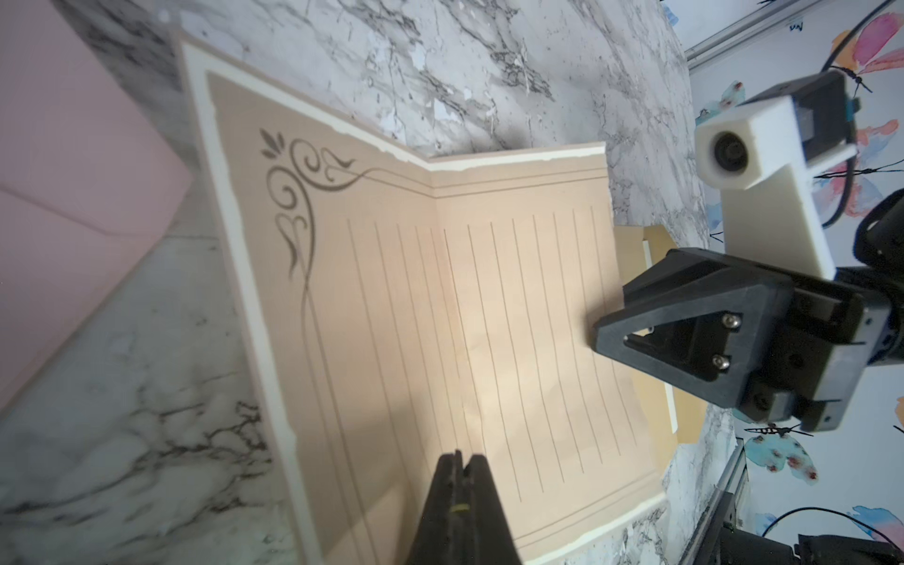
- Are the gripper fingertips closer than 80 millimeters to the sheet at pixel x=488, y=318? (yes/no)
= Yes.
